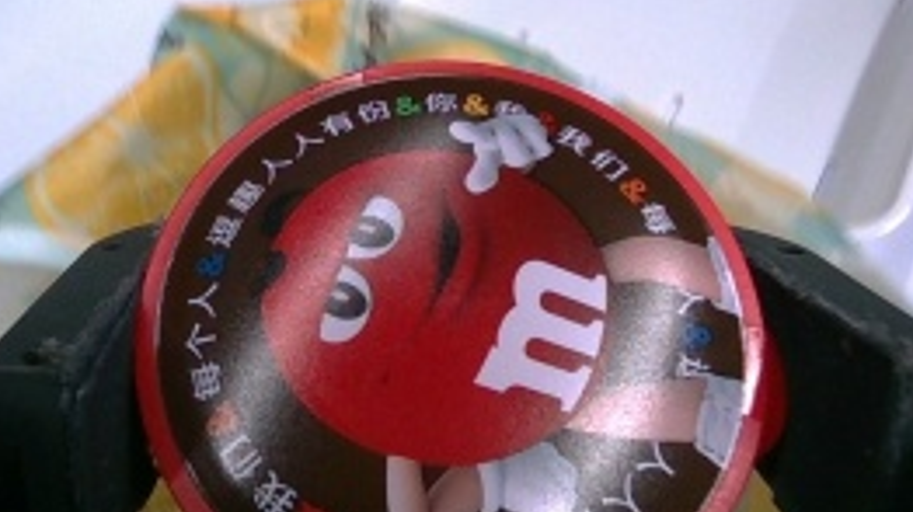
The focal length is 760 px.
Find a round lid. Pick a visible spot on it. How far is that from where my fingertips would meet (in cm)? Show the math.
Where the fingertips would meet: pixel (437, 273), depth ≈ 11.4 cm
Round lid: pixel (451, 329), depth ≈ 7.3 cm
Ahead = object depth − fingertip depth = 7.3 − 11.4 = -4.1 cm
Right of the fingertips ≈ -0.2 cm
Down from the fingertips ≈ 0.3 cm
Straight-line distance = √(ahead² + right² + down²) = √((-4.1)² + (-0.2)² + 0.3²) = 4.1 cm
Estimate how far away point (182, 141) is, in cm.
17.6
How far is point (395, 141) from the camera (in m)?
0.079
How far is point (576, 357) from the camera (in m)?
0.071
